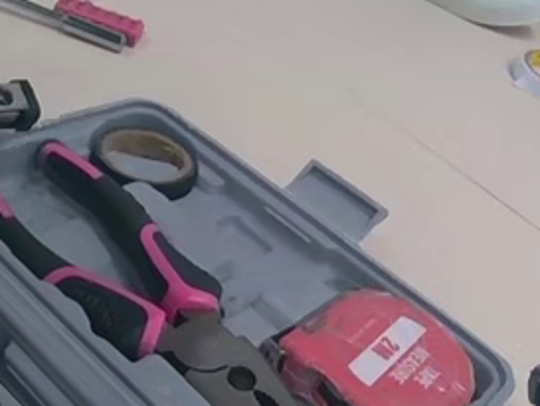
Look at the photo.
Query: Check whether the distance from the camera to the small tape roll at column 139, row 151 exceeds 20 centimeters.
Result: yes
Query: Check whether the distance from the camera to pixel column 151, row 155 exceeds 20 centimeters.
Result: yes
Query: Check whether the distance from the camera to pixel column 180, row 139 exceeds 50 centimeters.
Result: no
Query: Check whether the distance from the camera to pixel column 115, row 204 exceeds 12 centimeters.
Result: yes
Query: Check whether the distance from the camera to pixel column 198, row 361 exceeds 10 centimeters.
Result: yes
